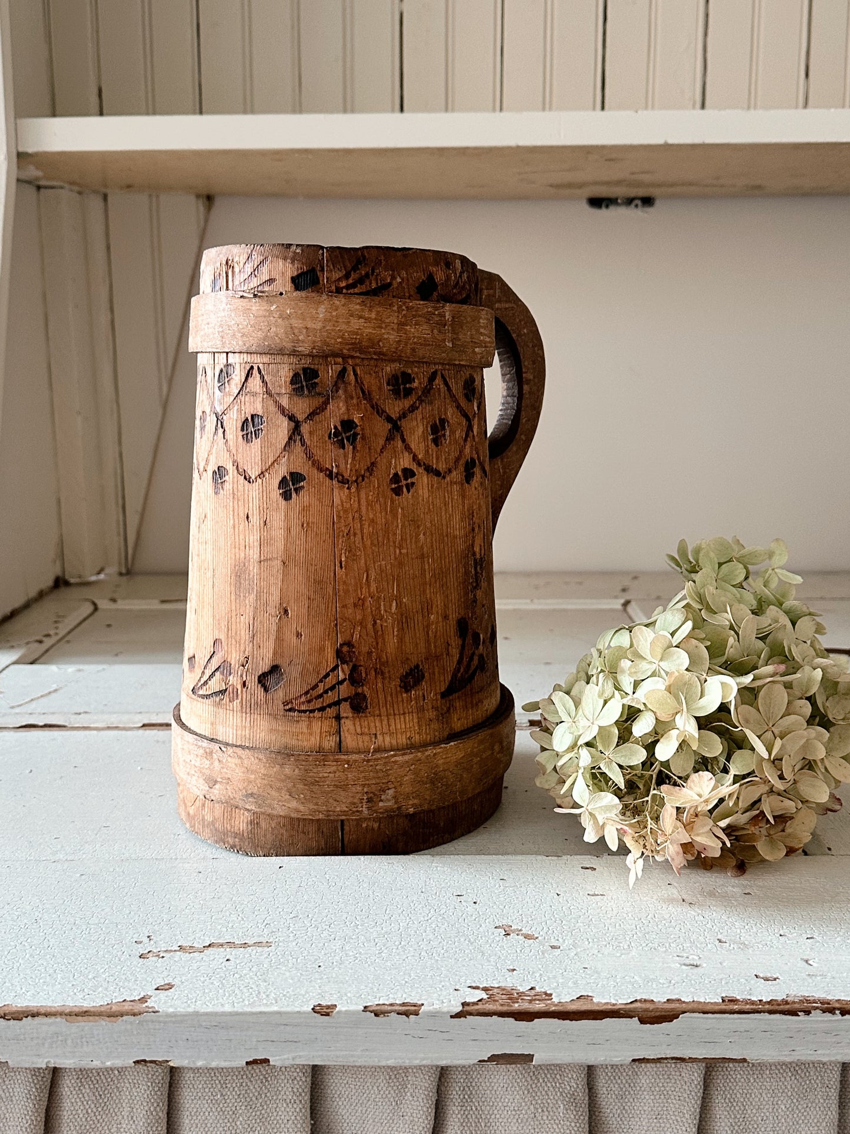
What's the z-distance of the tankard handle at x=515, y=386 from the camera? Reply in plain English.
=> 67.7 cm.
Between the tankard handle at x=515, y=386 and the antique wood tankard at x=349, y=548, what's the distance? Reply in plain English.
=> Approximately 12.6 cm.
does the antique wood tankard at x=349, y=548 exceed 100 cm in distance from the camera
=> No.
